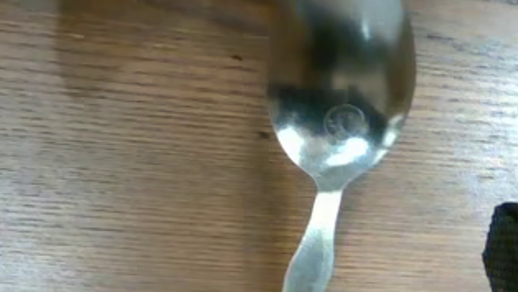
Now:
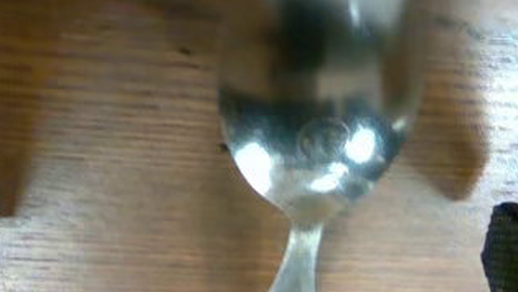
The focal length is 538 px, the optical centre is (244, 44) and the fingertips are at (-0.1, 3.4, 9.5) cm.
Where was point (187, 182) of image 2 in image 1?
[232, 163]
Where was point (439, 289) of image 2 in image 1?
[437, 263]
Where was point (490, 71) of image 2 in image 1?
[471, 76]
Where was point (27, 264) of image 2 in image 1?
[96, 233]
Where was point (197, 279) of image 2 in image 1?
[235, 250]
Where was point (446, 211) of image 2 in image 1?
[440, 192]
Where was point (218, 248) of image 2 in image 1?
[254, 221]
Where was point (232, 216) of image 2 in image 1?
[266, 193]
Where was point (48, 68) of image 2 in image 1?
[130, 69]
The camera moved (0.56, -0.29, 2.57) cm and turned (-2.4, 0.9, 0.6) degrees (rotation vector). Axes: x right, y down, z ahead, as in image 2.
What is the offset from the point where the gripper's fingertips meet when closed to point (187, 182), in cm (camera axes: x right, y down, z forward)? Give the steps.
In image 1: (232, 163)
Lens distortion: small
Without the rotation = (232, 163) rotated by (2.4, -0.9, -0.6) degrees = (225, 140)
Shift in y = 140 - 182 = -42 px
Pixels from centre = 140 - 44 = 96 px
Depth = (focal length * move down - pixels from centre * move ahead) / shift = (538 * (-0.29) - 96 * 2.57) / (-42) = (-156.02 - 246.72) / (-42) = -402.74 / (-42) = 9.6 cm
Right of the camera = (x - centre x) * depth / focal length = (187 - 244) * 9.6 / 538 = -1.0 cm
Down from the camera = (y - centre y) * depth / focal length = (182 - 44) * 9.6 / 538 = 2.5 cm
From the fingertips = (right, down, depth) - fingertips = (-1.0, 2.5, 9.6) - (-0.1, 3.4, 9.5) = (-0.9, -0.9, 0.1) cm
Between the fingers? yes
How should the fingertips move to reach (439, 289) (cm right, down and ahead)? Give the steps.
In image 1: (437, 263)
Lens distortion: small
Without the rotation = (437, 263) rotated by (2.4, -0.9, -0.6) degrees = (427, 234)
Shift in y = 234 - 289 = -55 px
Pixels from centre = 234 - 44 = 190 px
Depth = (focal length * move down - pixels from centre * move ahead) / shift = (538 * (-0.29) - 190 * 2.57) / (-55) = (-156.02 - 488.3) / (-55) = -644.32 / (-55) = 11.7 cm
Right of the camera = (x - centre x) * depth / focal length = (439 - 244) * 11.7 / 538 = 4.2 cm
Down from the camera = (y - centre y) * depth / focal length = (289 - 44) * 11.7 / 538 = 5.3 cm
From the fingertips = (right, down, depth) - fingertips = (4.2, 5.3, 11.7) - (-0.1, 3.4, 9.5) = (4.3, 1.9, 2.2) cm
Between the fingers? no
